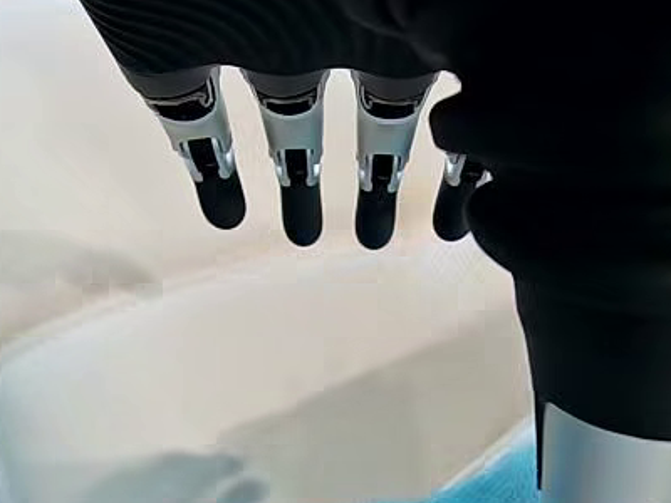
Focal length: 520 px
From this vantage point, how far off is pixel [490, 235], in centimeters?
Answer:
roughly 6.2 cm
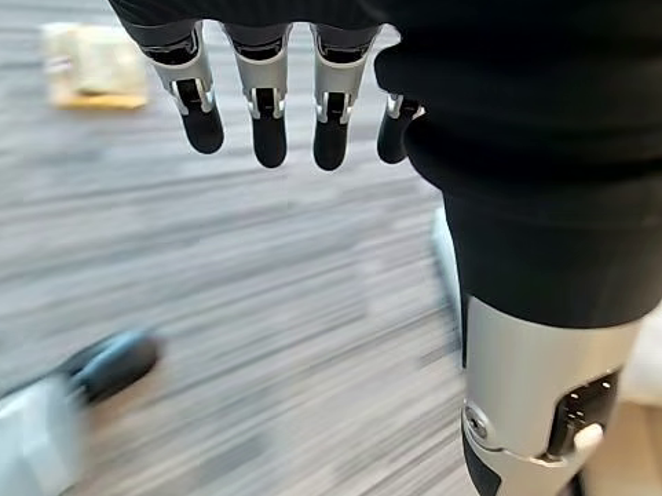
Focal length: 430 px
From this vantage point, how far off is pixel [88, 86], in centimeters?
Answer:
roughly 54.7 cm
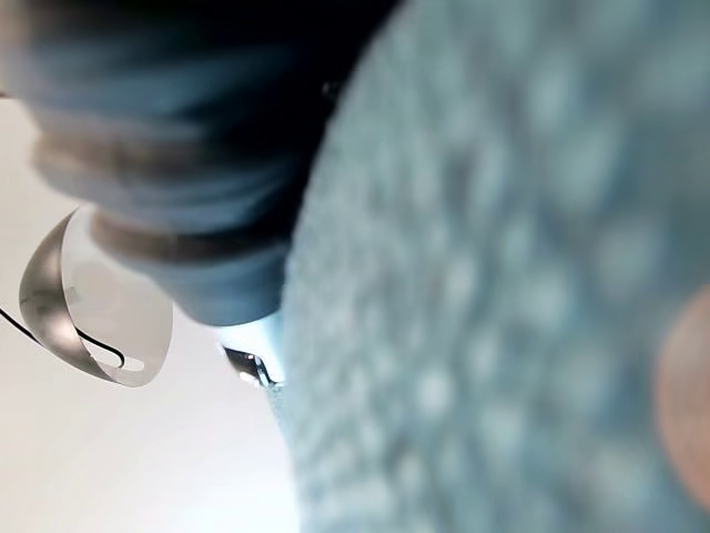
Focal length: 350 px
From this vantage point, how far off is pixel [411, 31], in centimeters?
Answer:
roughly 4.4 cm
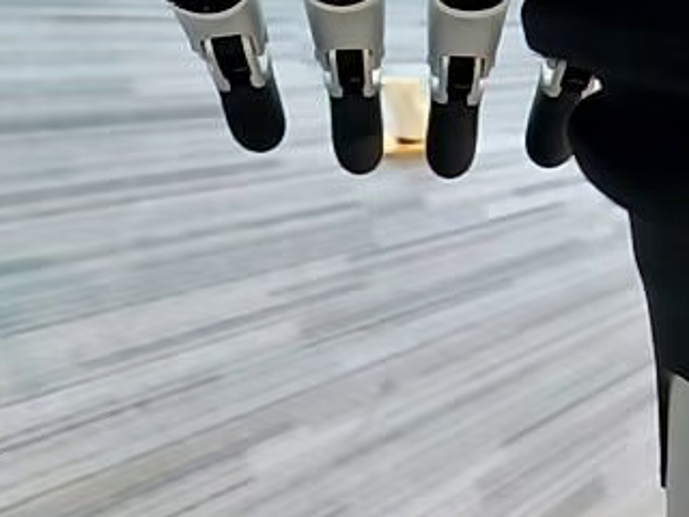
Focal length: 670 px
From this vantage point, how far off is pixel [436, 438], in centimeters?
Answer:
roughly 76.3 cm
